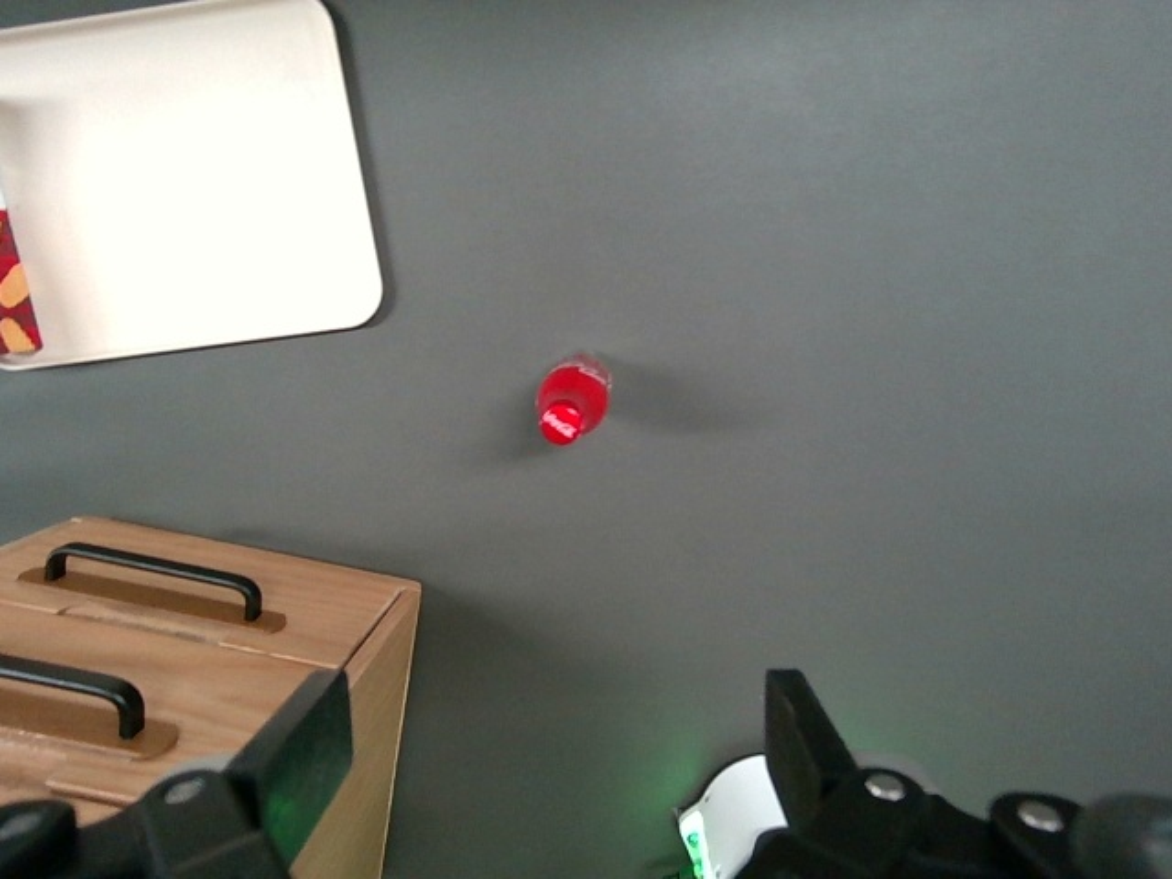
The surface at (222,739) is 24.5 cm above the work surface.
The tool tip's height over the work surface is 46.6 cm.
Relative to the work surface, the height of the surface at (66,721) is 25.8 cm.
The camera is 60.4 cm above the work surface.
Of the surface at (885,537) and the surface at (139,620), the surface at (139,620) is higher.
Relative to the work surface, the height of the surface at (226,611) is 11.4 cm.
